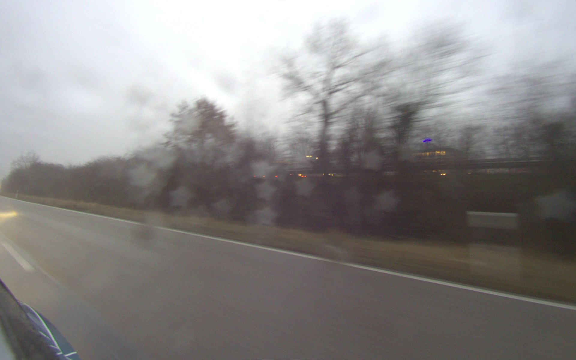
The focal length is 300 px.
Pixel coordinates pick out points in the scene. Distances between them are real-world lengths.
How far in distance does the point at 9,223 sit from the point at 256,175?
11.0 meters

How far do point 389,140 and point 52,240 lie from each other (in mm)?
11025

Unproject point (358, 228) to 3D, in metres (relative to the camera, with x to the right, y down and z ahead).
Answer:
(2.54, 1.63, 10.13)

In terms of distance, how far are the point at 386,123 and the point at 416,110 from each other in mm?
1100

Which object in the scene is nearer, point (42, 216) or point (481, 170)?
point (481, 170)

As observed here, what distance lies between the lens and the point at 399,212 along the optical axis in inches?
360

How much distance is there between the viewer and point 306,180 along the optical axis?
44.7 ft

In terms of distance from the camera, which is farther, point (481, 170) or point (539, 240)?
point (481, 170)

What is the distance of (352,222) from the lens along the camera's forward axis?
1119cm

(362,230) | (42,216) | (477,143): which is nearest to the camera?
(477,143)

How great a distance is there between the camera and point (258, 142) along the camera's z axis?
1599 cm

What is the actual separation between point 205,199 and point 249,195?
2.80m

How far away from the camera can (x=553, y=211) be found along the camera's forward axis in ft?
23.1

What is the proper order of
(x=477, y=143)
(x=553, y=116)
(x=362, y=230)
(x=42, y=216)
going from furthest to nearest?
(x=42, y=216) → (x=362, y=230) → (x=477, y=143) → (x=553, y=116)

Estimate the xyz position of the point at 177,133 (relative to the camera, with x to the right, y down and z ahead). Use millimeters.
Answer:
(-6835, -2823, 19284)

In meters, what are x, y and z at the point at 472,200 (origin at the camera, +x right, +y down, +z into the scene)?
(4.99, 0.55, 7.92)

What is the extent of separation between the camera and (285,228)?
40.2ft

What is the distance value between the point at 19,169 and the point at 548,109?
3560 inches

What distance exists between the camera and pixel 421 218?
8626 millimetres

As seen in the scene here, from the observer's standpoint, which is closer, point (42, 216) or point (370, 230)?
point (370, 230)

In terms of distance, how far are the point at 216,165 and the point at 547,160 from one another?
14.2 meters

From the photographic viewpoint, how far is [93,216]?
48.2ft

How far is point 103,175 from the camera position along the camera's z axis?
29.9 m
